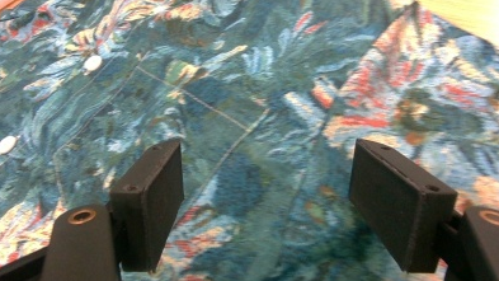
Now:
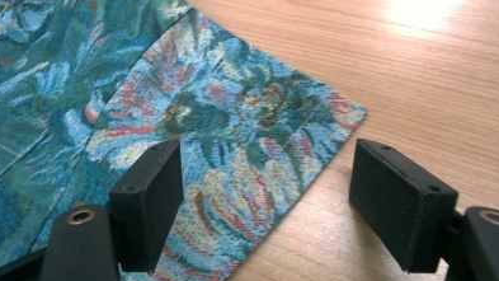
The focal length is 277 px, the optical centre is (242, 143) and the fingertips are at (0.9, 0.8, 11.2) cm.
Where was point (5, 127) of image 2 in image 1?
[231, 101]
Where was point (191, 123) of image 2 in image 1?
[434, 123]
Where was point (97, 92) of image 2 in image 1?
[321, 77]
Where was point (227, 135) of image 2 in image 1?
[487, 141]
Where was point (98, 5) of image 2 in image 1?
out of view
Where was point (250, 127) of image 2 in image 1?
out of view
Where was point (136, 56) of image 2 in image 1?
[367, 45]
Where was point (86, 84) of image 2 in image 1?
[307, 69]
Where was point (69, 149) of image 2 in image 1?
[301, 131]
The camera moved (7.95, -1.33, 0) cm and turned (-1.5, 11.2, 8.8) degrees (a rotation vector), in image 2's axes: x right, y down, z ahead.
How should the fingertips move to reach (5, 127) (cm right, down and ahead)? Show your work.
In image 1: (231, 101)
Lens distortion: small
With the camera's turn undone = (231, 101) rotated by (1.5, -11.2, -8.8) degrees = (168, 99)
Parallax in x = 168 - 5 = 163 px
Pixels from centre = 168 - 242 = -74 px
Depth = (focal length * move right - pixels from centre * move ahead) / parallax = (277 * 7.95 - (-74) * 0) / 163 = (2202.15 - 0) / 163 = 2202.15 / 163 = 13.5 cm
Right of the camera ~ -11.7 cm
Down from the camera ~ -0.8 cm
Offset = (right, down, depth) - fingertips = (-11.7, -0.8, 13.5) - (0.9, 0.8, 11.2) = (-12.6, -1.6, 2.3) cm
Would the fingertips close on that exact spot? no
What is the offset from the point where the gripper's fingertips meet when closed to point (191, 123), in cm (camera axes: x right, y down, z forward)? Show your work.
In image 1: (434, 123)
Lens distortion: small
With the camera's turn undone = (434, 123) rotated by (1.5, -11.2, -8.8) degrees = (358, 96)
Parallax in x = 358 - 191 = 167 px
Pixels from centre = 358 - 242 = 116 px
Depth = (focal length * move right - pixels from centre * move ahead) / parallax = (277 * 7.95 - 116 * 0) / 167 = (2202.15 - 0) / 167 = 2202.15 / 167 = 13.2 cm
Right of the camera = (x - centre x) * depth / focal length = (191 - 242) * 13.2 / 277 = -2.4 cm
Down from the camera = (y - centre y) * depth / focal length = (123 - 143) * 13.2 / 277 = -1.0 cm
Offset = (right, down, depth) - fingertips = (-2.4, -1.0, 13.2) - (0.9, 0.8, 11.2) = (-3.3, -1.8, 2.0) cm
Would the fingertips close on that exact spot? no
